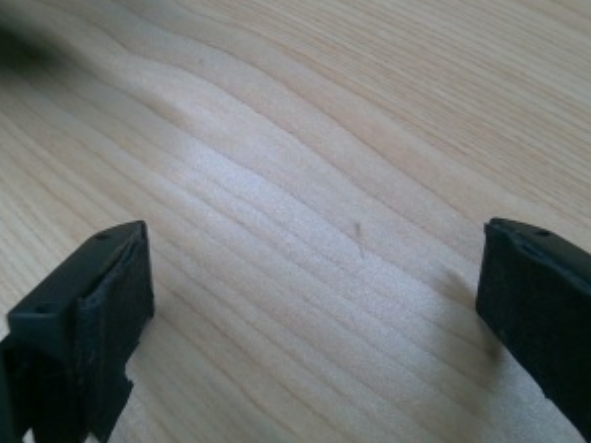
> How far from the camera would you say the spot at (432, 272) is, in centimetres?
10.9 centimetres
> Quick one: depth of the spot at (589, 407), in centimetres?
6.7 centimetres
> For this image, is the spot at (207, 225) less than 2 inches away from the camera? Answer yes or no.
no
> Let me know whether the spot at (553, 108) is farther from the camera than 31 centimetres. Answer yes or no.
no
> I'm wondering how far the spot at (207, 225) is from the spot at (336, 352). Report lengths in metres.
0.044 metres
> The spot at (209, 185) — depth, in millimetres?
118 millimetres
